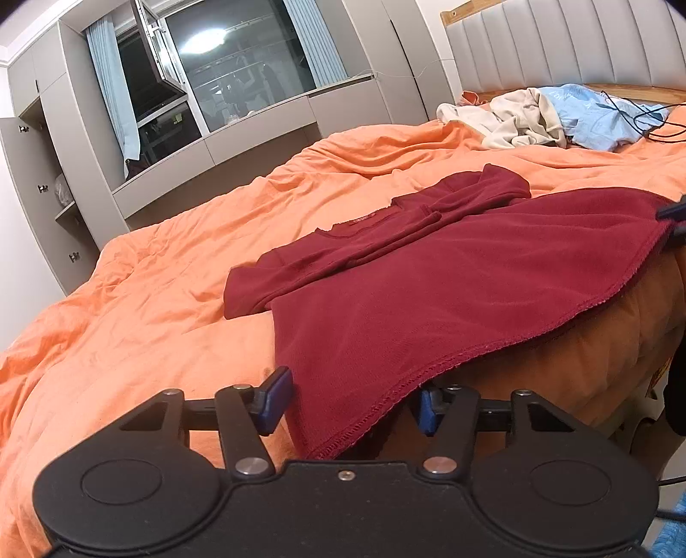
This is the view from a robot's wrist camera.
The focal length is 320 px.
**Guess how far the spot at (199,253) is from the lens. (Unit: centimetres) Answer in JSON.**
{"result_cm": 90.9}

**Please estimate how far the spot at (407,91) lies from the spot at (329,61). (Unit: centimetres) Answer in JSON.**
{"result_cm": 70.8}

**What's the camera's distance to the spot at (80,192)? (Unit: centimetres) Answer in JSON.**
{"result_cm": 150.2}

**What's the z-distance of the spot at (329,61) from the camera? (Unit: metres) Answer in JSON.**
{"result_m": 1.942}

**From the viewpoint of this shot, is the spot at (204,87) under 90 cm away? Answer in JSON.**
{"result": false}

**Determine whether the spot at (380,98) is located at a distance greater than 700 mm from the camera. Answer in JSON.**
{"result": true}

